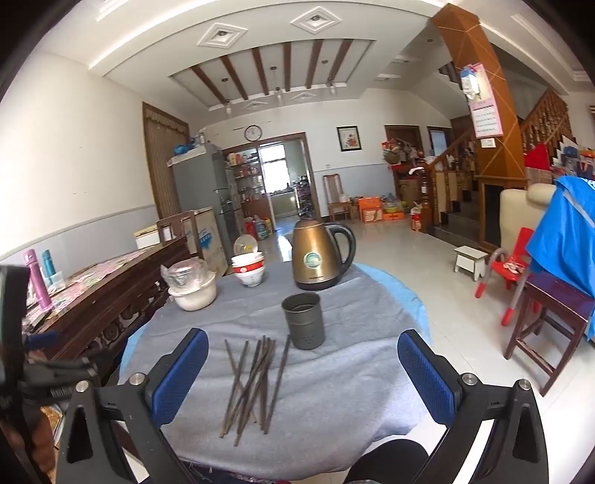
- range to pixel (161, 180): 2472 millimeters.
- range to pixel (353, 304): 587 millimeters.
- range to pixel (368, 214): 4288 millimeters.
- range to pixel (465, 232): 2263 millimeters.
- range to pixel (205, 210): 2467 millimeters.
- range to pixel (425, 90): 3518 millimeters.
